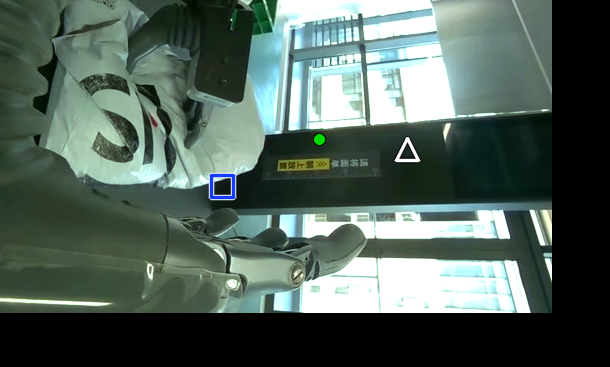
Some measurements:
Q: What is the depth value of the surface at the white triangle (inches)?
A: 21.0 inches.
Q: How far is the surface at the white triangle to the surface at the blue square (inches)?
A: 12.6 inches.
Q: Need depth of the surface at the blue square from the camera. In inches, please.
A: 23.4 inches.
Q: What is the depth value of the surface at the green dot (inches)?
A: 22.9 inches.
